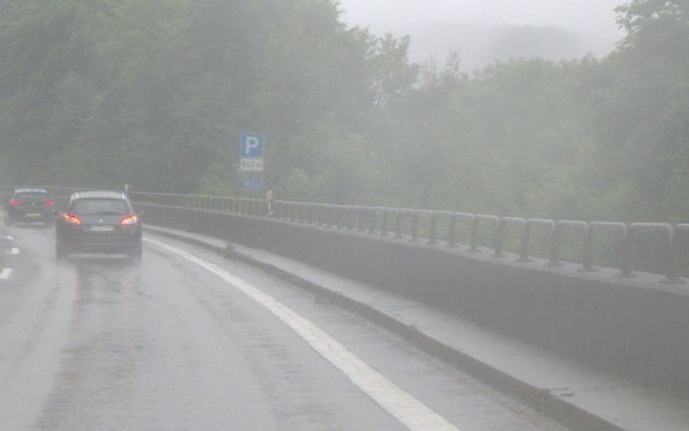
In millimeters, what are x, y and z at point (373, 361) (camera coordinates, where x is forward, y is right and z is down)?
(26681, 263, 1310)

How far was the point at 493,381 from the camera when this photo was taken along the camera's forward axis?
2393 cm

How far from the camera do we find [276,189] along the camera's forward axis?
73716 millimetres

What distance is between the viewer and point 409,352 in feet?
91.3

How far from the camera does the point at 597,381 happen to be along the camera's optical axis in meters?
21.2

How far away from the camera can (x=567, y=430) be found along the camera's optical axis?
1884cm

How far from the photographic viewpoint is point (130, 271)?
60.6 meters

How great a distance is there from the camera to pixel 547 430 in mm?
18835

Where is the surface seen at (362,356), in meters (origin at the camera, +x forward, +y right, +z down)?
(27.37, 0.16, 1.30)

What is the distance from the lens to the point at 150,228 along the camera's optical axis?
60921 mm

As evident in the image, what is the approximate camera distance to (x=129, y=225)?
2394 inches
